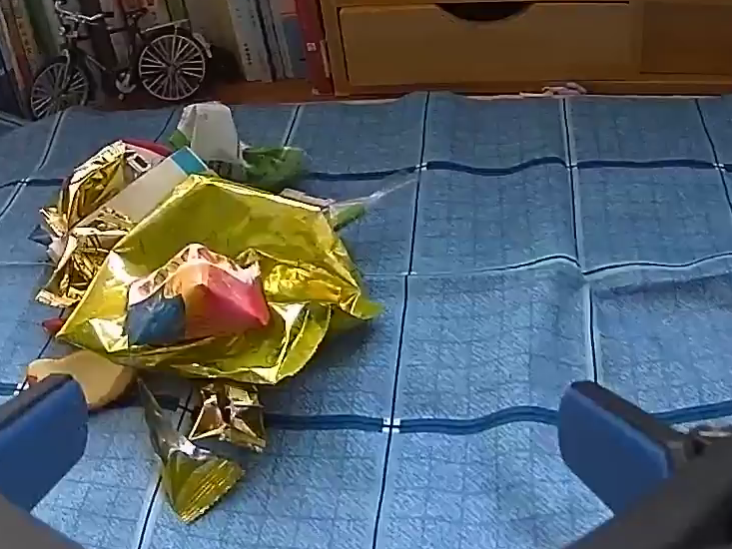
<question>depth relative to the camera, the gold foil wrapper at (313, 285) vs the model bicycle: farther or closer?
A) closer
B) farther</question>
<answer>A</answer>
<question>Judging by the photo, is the model bicycle more to the left or more to the right than the gold foil wrapper?
A) left
B) right</question>
<answer>A</answer>
<question>Is the gold foil wrapper too wide for the fingers, given they open to 3.2in?
A) Yes
B) No</question>
<answer>A</answer>
<question>To reach the model bicycle in this image, which way should the gold foil wrapper go vertically?
A) down
B) up</question>
<answer>B</answer>
